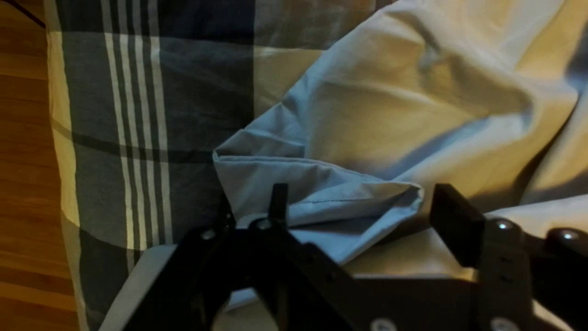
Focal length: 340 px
Question: Taking the spot at pixel (x=98, y=46) as the reference, how far behind it is the spot at pixel (x=51, y=186) in depth in inches?
Answer: approximately 31 inches

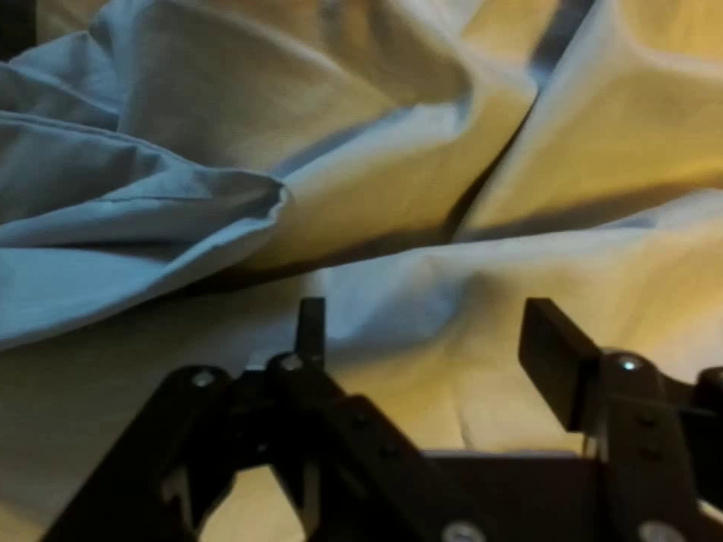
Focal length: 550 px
Question: Taking the spot at pixel (x=633, y=503) as the reference, how far behind it is the spot at pixel (x=395, y=23) in depth in inches?
Answer: approximately 5 inches

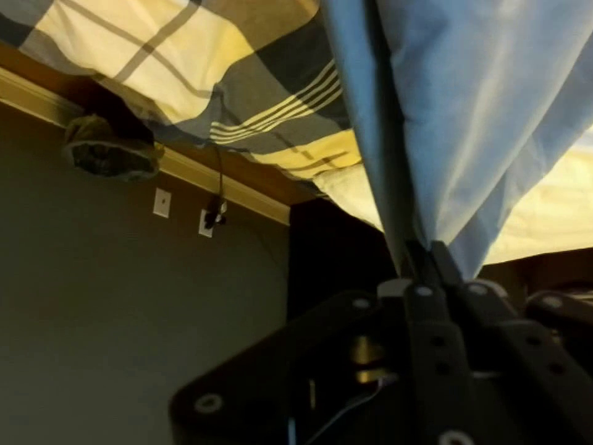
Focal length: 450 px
Question: Taking the spot at pixel (x=254, y=60) as the reference, how far behind it is the spot at pixel (x=5, y=278) in depth in inches?
Answer: approximately 37 inches

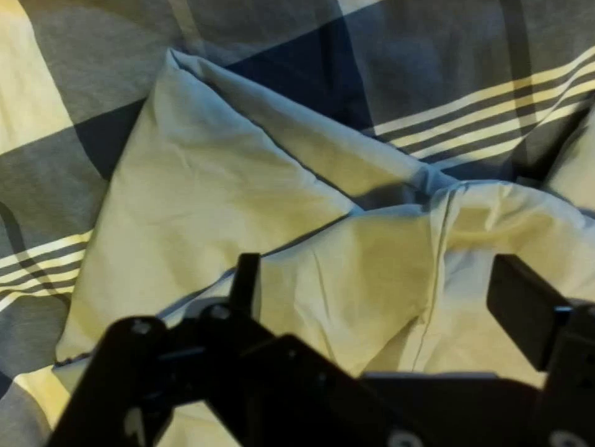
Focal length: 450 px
Question: Taking the spot at pixel (x=498, y=399) as the reference, how far behind it is the spot at pixel (x=506, y=330) in depth in inches?
Answer: approximately 2 inches

